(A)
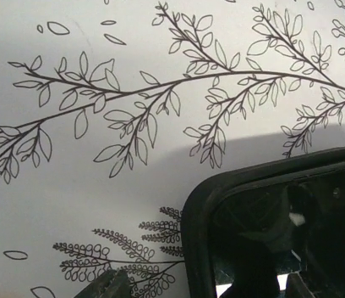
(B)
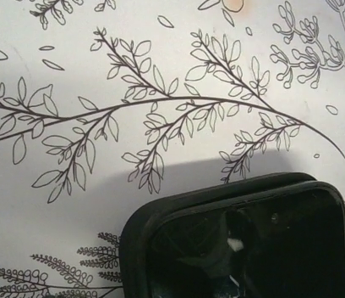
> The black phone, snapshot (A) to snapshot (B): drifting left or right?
left
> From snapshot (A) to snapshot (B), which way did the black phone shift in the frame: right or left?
left
